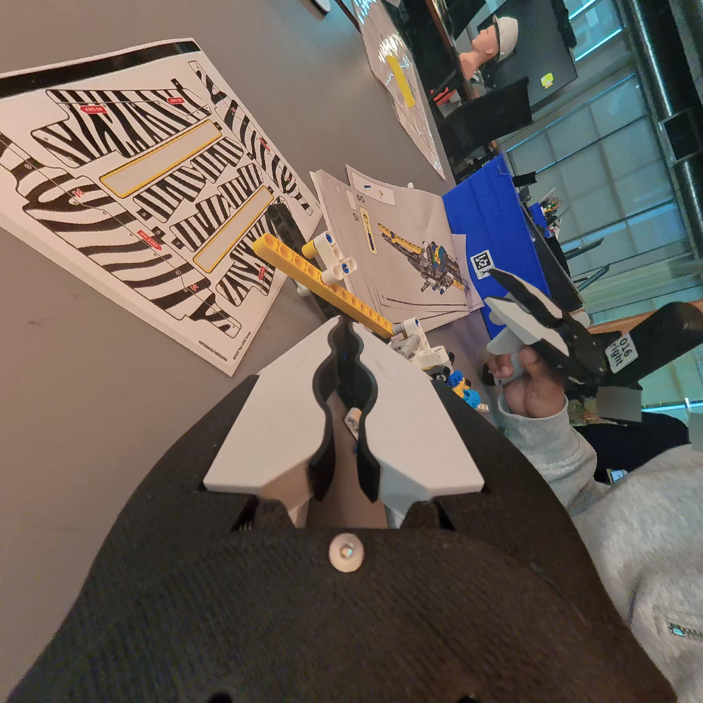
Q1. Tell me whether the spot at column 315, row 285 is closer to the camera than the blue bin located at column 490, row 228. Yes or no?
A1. yes

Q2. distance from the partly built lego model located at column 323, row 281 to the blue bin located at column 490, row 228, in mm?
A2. The distance of the partly built lego model located at column 323, row 281 from the blue bin located at column 490, row 228 is about 433mm.

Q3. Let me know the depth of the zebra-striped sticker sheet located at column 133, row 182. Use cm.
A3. In this image, the depth of the zebra-striped sticker sheet located at column 133, row 182 is roughly 11.0cm.

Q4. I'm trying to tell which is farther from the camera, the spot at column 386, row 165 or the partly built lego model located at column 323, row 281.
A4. In terms of distance to the camera, between the spot at column 386, row 165 and the partly built lego model located at column 323, row 281 the larger belongs to the spot at column 386, row 165.

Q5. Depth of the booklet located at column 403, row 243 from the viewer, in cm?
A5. The camera is separated from the booklet located at column 403, row 243 by 28.5cm.

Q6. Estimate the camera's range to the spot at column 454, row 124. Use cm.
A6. From the lens, the spot at column 454, row 124 is about 207.8cm away.

